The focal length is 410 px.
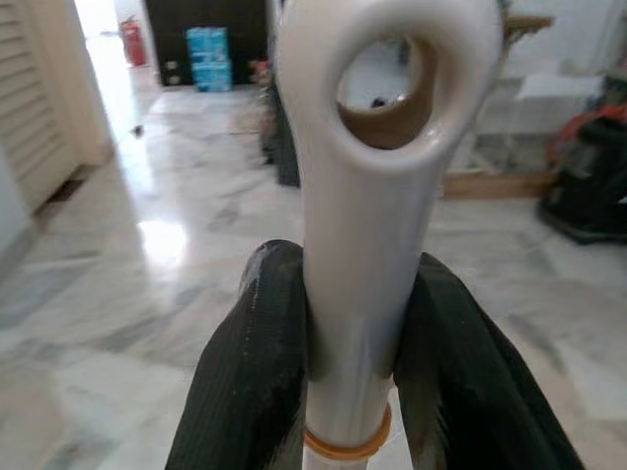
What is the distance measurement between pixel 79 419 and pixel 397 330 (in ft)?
3.393

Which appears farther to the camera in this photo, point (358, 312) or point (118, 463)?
point (118, 463)

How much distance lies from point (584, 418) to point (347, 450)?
3.436 ft

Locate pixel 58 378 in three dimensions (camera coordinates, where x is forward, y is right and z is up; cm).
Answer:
(96.8, -59.7, -33.6)

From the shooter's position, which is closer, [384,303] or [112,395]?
[384,303]

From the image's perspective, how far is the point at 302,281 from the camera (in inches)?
2.89

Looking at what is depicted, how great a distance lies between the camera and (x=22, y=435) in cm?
86.5

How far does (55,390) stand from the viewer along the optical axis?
94.3cm

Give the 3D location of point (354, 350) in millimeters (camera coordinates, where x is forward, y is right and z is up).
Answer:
(77, 8, -22)

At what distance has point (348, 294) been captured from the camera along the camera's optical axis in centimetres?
6.9

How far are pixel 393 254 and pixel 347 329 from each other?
1.7 cm

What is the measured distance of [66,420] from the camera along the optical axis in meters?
0.887

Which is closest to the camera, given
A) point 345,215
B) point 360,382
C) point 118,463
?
point 345,215

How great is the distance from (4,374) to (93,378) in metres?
0.213

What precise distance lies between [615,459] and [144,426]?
0.971m

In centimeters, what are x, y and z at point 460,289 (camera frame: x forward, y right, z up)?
(7.4, 2.7, -1.0)

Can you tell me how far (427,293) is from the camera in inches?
2.90

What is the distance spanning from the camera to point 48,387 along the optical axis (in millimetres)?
950

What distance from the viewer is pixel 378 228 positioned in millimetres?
62

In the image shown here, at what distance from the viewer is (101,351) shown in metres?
1.034

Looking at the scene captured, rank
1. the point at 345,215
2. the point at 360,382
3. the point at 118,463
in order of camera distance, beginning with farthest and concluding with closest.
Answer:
the point at 118,463 → the point at 360,382 → the point at 345,215

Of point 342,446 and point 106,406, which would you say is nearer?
point 342,446
